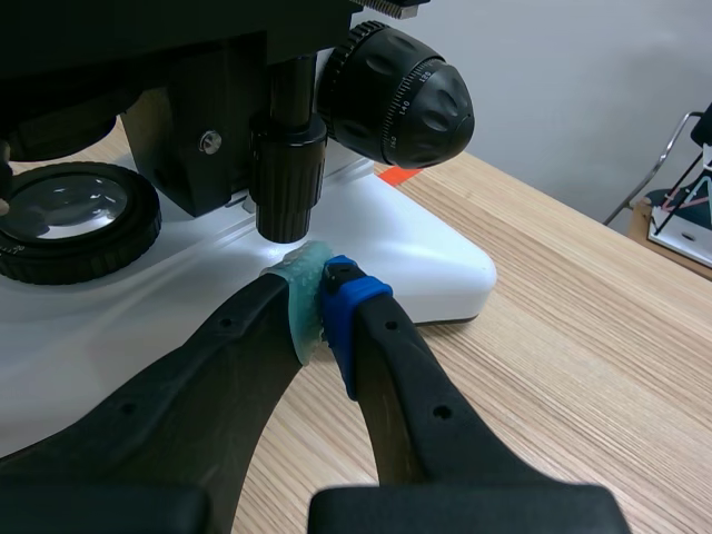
Input: In this picture, how far from the camera is the surface at x=516, y=128?
Output: about 46.9 inches
Input: In this picture, how far from the camera is the surface at x=412, y=476?
Output: about 2.5 inches
Input: In this picture, how far from the camera is the surface at x=372, y=211?
Output: about 9.8 inches
